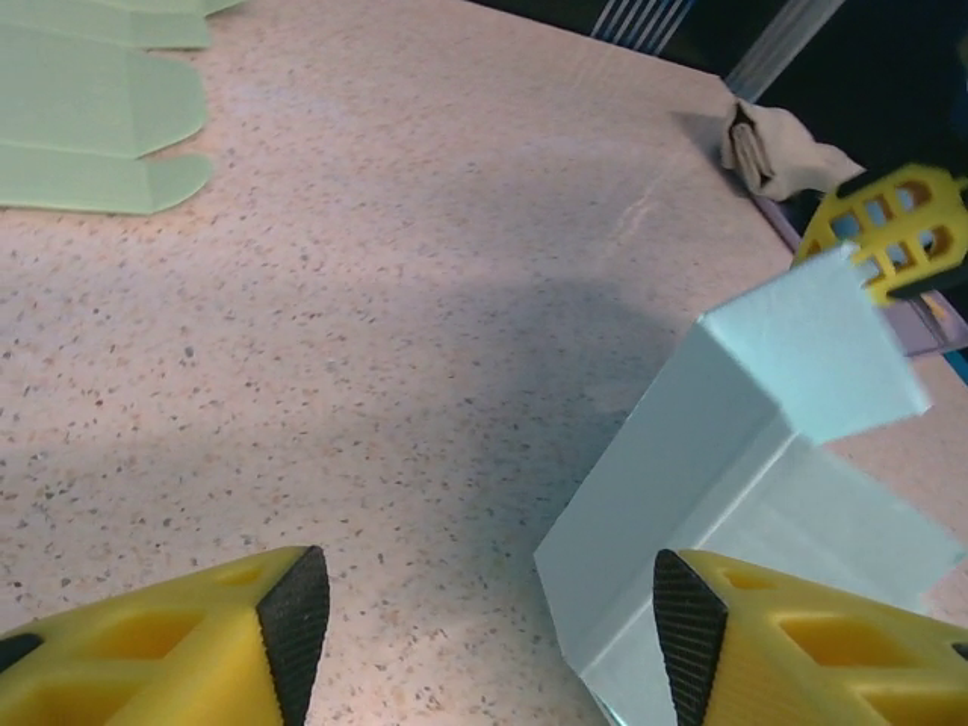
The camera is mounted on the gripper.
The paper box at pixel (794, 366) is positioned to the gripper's right.
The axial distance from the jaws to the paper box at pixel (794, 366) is 2.8 inches.
